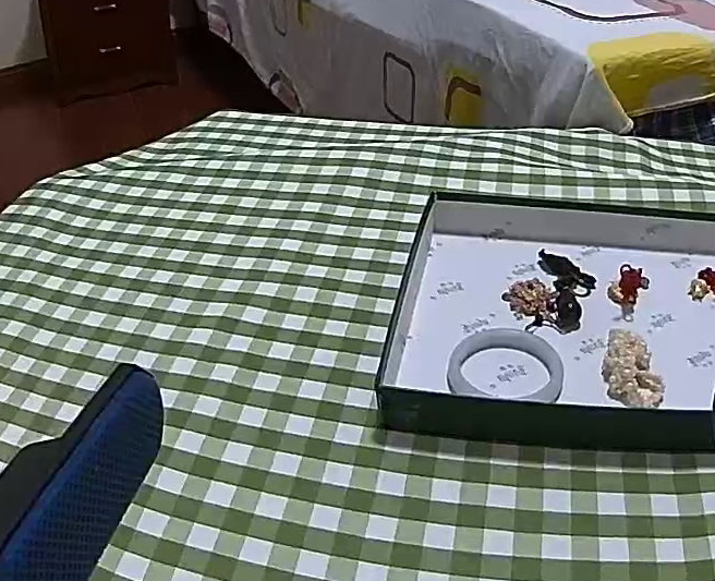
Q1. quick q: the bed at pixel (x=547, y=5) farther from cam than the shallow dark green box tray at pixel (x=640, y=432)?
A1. Yes.

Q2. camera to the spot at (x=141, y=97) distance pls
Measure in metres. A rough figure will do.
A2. Somewhere near 2.11 metres.

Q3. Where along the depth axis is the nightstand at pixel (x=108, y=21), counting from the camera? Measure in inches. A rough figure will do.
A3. Maybe 79 inches.

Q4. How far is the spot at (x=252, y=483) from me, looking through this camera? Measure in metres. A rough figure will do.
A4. That's 0.35 metres.

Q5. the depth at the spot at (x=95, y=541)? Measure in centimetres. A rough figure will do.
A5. It's 9 centimetres away.

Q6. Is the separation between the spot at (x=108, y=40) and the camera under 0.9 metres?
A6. No.

